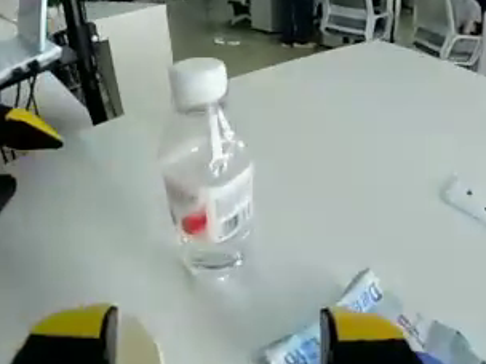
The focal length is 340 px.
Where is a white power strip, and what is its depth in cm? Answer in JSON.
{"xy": [462, 195], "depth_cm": 31.6}
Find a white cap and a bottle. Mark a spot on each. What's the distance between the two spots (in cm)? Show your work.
White cap: at (195, 79), depth ~ 17.5 cm
Bottle: at (207, 166), depth ~ 19.7 cm
Gap in the image plane ~ 4.7 cm
Depth gap = 19.7 - 17.5 = 2.2 cm
Straight-line distance = sqrt(gap in the image plane**2 + depth gap**2) = sqrt(4.7**2 + 2.2**2) = 5.2 cm
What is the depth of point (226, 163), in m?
0.200
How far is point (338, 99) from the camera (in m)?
0.542
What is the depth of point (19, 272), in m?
0.281
